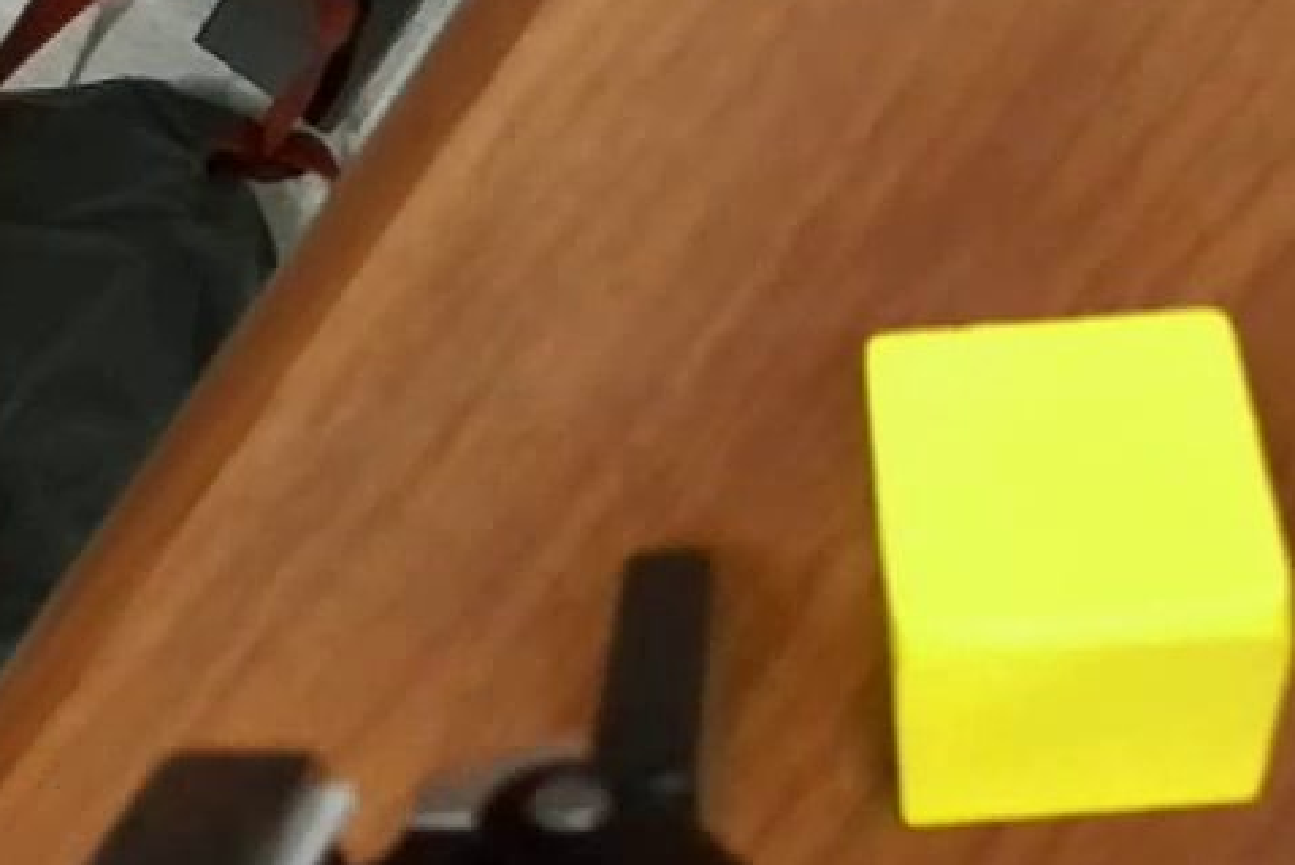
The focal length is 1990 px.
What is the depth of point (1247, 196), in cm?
16.1
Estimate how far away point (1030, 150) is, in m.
0.161
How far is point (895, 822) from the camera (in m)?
0.169
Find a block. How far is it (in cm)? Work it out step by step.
Location: (1074, 484)
Edge pixels: (1066, 321), (1105, 813)
Size in pixels = √((1105 − 1066)² + (813 − 321)²) = 494 px
Real size ≈ 4.0 cm
Distance from the camera = focal length × real size ÷ size in pixels = 1990 × 4.0 ÷ 494 = 16.1 cm
